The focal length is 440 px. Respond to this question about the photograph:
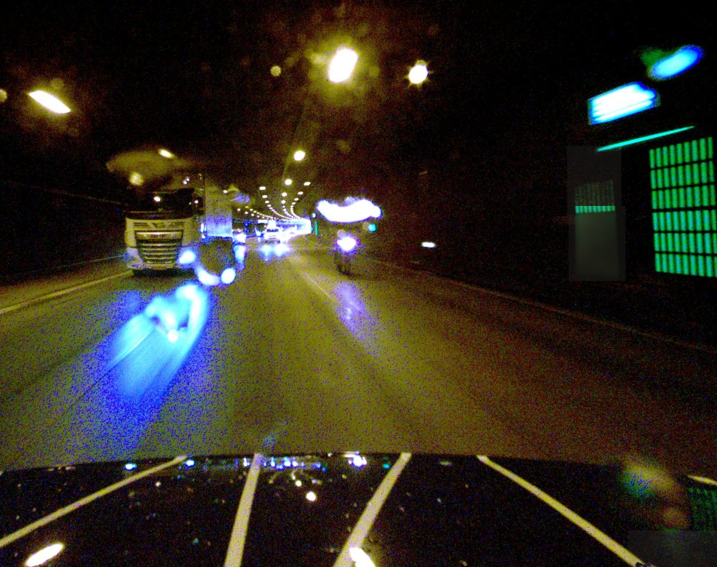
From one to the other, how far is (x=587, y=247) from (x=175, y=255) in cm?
1149

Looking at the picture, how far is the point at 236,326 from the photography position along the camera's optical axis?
7.43 metres

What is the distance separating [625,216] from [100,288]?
13.2m

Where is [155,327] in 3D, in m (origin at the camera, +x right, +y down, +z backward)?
(-3.56, 0.81, -7.18)

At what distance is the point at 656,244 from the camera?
962 centimetres

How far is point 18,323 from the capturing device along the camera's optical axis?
730 centimetres

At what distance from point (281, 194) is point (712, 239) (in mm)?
38988

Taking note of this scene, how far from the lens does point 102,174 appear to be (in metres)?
19.5

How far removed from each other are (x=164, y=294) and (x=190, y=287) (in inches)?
60.6

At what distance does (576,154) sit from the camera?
33.6 feet

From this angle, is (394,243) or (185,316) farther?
(394,243)

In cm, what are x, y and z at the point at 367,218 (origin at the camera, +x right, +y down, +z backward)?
(37, -431, -2928)

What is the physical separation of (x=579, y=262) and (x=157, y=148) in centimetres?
1379

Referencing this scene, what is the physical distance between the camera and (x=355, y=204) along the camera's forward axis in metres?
32.5

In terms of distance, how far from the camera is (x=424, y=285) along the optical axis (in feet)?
40.1

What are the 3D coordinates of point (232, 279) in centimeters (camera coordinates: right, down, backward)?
(-425, -8, -1418)

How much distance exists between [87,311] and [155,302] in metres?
1.57

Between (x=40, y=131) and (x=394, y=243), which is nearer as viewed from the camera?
(x=40, y=131)

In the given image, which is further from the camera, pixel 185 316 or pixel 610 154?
pixel 610 154

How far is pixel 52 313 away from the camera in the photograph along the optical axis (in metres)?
8.26

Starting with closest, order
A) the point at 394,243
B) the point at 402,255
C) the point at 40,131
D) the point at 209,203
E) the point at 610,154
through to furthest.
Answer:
the point at 610,154 < the point at 40,131 < the point at 209,203 < the point at 402,255 < the point at 394,243

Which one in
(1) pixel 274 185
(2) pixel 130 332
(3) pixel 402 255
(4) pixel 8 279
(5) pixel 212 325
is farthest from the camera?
(1) pixel 274 185

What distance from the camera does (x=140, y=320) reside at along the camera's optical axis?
7.75 meters
